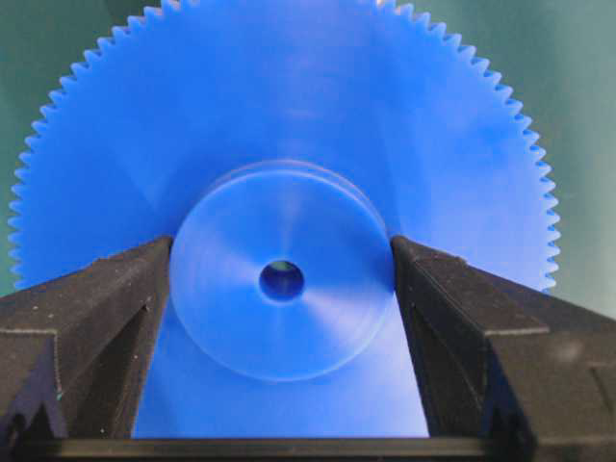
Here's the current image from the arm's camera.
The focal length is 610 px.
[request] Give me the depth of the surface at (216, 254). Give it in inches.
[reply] Looks like 6.4 in.
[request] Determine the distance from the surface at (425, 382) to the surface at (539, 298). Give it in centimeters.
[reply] approx 3.5 cm
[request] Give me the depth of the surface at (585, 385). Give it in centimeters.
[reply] It's about 8.9 cm away.
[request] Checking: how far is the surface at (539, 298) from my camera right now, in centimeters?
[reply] About 11.3 cm.
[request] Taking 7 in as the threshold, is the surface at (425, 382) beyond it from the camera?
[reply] no
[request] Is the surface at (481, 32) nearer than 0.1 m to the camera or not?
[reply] no
